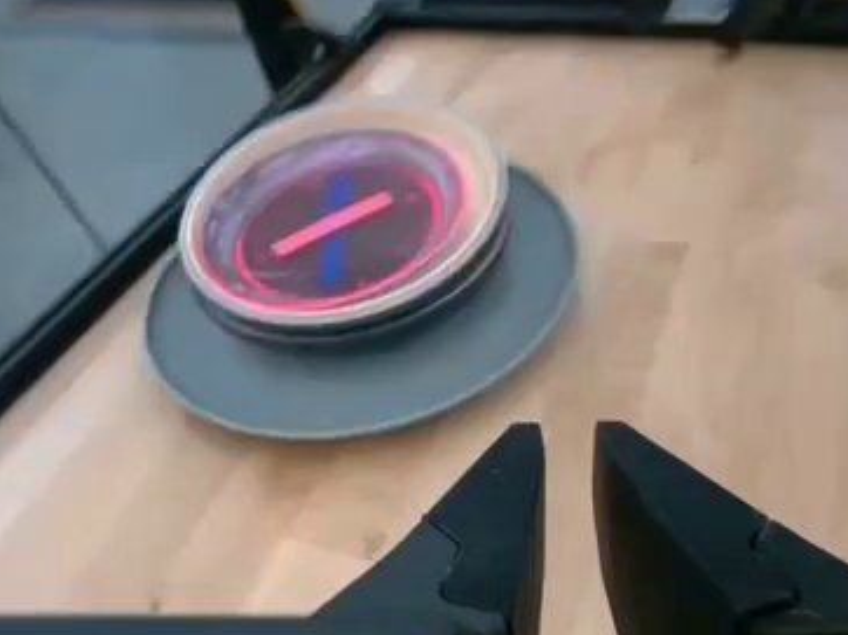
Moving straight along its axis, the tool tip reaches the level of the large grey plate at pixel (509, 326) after 12 inches.
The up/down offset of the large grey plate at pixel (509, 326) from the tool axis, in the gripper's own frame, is 3 inches down.
